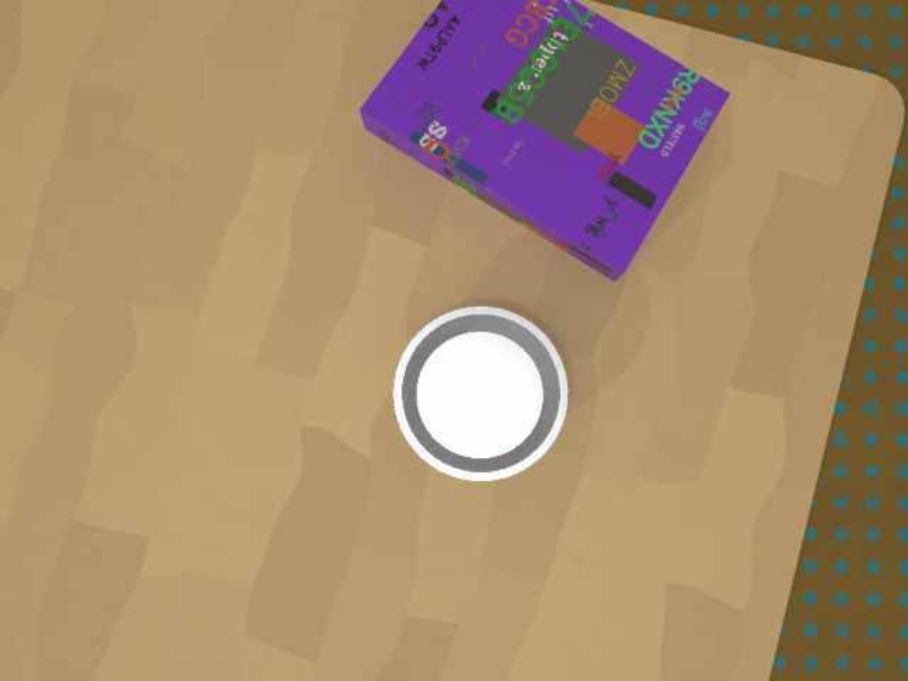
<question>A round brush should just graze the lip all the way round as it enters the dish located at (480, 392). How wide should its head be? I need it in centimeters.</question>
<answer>6.0</answer>
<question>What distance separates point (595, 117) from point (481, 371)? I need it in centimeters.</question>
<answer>10.9</answer>
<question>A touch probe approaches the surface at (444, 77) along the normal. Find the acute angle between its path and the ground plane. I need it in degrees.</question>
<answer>73</answer>
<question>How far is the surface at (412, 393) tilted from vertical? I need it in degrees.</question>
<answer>19</answer>
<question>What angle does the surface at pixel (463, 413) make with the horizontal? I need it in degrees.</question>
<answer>0</answer>
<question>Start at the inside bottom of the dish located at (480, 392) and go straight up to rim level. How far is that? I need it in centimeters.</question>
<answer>1.8</answer>
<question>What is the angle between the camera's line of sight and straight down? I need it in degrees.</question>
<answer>5</answer>
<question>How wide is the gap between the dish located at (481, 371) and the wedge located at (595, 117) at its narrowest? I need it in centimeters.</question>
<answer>3.4</answer>
